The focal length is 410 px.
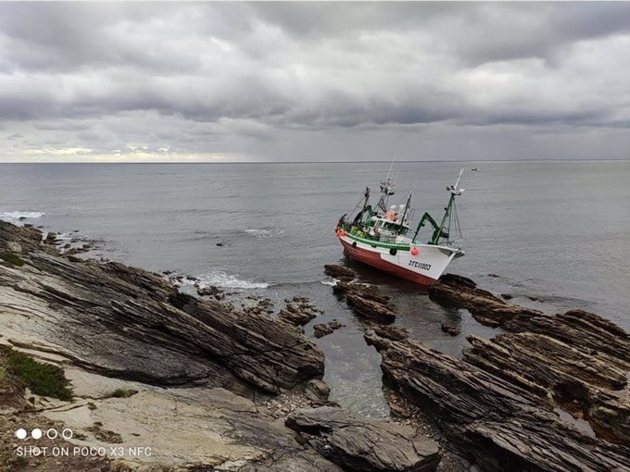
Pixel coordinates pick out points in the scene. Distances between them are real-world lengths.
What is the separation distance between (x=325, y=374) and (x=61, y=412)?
57.6 feet

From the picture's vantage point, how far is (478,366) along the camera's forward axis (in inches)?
1139

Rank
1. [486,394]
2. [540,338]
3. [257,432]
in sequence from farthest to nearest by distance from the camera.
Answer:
[540,338] > [486,394] > [257,432]

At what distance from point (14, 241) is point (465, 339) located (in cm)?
5129

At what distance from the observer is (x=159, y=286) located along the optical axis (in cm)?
3831

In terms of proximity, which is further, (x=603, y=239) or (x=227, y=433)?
(x=603, y=239)

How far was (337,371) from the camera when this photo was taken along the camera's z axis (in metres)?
29.9

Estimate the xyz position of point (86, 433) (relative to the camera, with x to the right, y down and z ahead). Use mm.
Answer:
(-7908, 6860, 14321)

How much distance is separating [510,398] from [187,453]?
17060 millimetres

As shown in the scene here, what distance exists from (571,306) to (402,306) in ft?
59.6

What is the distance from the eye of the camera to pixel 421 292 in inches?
1931

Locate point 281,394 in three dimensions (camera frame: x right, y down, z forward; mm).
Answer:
(-2111, 9951, 25907)

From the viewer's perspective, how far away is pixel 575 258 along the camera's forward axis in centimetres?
6402

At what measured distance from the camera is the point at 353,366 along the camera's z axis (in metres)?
30.7

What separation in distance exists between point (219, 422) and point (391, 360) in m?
14.1

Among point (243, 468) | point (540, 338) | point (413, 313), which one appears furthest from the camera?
point (413, 313)

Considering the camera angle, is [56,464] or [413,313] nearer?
[56,464]

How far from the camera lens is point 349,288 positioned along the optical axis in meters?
47.6

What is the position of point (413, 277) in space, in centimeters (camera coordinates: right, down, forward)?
(1226, 515, 5155)

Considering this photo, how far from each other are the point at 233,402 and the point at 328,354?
12235mm

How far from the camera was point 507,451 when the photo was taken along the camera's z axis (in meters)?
18.8

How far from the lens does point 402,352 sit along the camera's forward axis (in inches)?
1112
